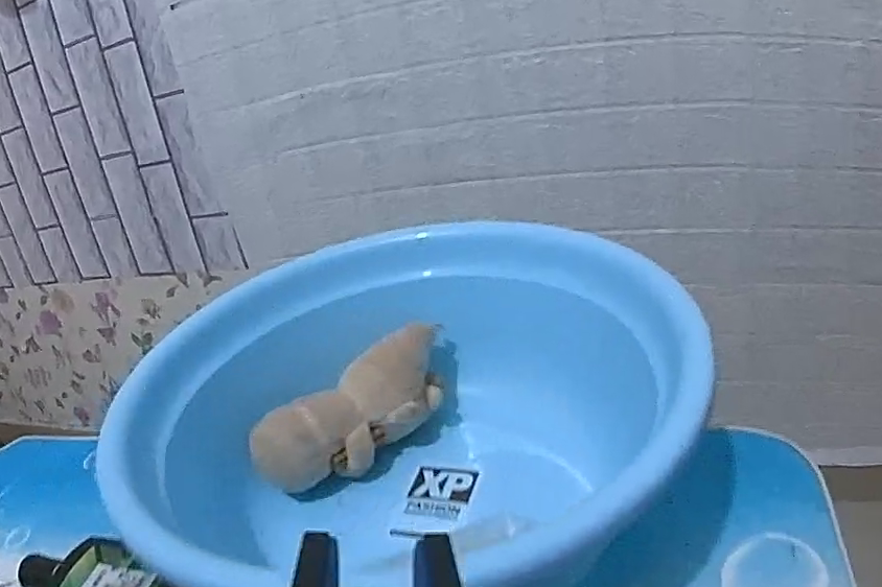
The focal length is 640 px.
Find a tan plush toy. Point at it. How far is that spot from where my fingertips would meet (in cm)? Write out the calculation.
Where the fingertips would meet: at (380, 560), depth: about 12.9 cm
Tan plush toy: at (385, 393), depth: about 33.3 cm
Forward = object depth - fingertip depth = 33.3 - 12.9 = 20.4 cm
Right of the fingertips: about 0.4 cm
Down from the fingertips: about -3.2 cm
Distance = sqrt(forward^2 + right^2 + down^2) = sqrt(20.4^2 + 0.4^2 + (-3.2)^2) = 20.7 cm
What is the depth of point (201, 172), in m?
0.853
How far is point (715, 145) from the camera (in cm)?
60.7
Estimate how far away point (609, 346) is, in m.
0.286
